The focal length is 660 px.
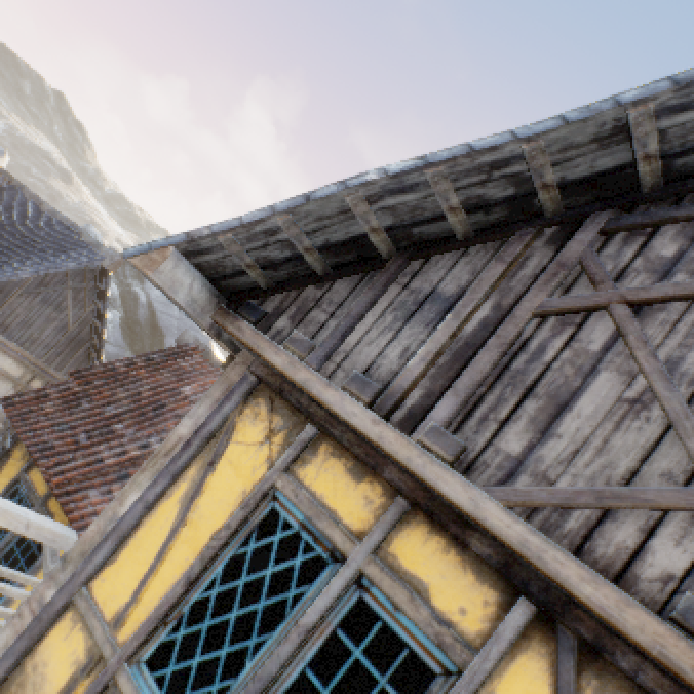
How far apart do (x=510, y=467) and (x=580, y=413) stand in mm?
407

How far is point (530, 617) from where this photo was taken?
120 inches

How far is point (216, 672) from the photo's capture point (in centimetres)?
355

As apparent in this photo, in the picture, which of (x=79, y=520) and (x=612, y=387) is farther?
(x=79, y=520)

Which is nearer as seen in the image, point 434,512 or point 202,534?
point 434,512

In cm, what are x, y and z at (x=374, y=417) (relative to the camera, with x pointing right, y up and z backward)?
(13, -38, -359)

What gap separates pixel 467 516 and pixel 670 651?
36.5 inches

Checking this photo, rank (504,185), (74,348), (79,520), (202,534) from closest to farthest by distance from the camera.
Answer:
(504,185)
(202,534)
(79,520)
(74,348)

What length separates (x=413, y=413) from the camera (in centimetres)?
356

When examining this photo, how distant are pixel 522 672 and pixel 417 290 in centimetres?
205

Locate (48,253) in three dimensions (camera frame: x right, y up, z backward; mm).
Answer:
(-6865, 2149, -14419)

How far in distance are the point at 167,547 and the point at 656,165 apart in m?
3.52

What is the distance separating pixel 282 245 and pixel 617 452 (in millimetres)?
2254

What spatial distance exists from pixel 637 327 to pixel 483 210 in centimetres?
107

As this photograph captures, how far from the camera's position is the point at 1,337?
13988mm

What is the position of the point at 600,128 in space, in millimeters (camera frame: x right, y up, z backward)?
(1226, 1076, -3296)

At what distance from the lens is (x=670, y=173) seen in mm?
3519

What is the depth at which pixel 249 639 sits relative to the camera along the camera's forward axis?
3.57 m

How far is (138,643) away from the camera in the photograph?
381 centimetres

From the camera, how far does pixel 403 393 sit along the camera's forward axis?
3612 millimetres

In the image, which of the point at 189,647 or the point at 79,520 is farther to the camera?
the point at 79,520

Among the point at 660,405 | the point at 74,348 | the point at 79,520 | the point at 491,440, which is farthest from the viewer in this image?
the point at 74,348

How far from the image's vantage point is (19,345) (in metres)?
14.4
